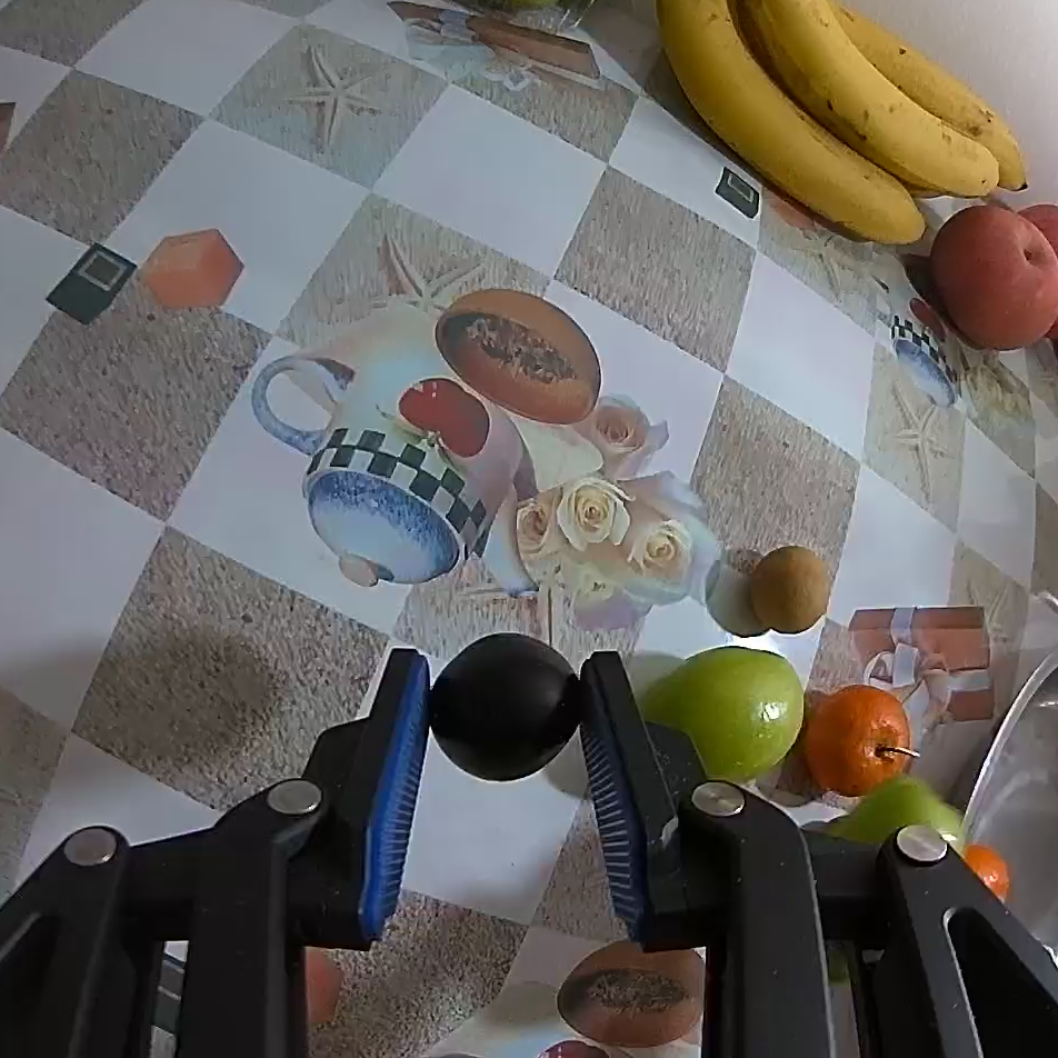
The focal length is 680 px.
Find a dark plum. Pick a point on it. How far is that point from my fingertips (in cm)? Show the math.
Where the fingertips would meet: at (495, 667), depth ~ 13.1 cm
Dark plum: at (502, 707), depth ~ 11.3 cm
Ahead = object depth - fingertip depth = 11.3 - 13.1 = -1.8 cm
Right of the fingertips ~ 0.1 cm
Down from the fingertips ~ 0.3 cm
Straight-line distance = sqrt(ahead**2 + right**2 + down**2) = sqrt((-1.8)**2 + 0.1**2 + 0.3**2) = 1.8 cm
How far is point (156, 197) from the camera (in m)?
0.18
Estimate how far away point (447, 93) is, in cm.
22.5
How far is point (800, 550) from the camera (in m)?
0.20
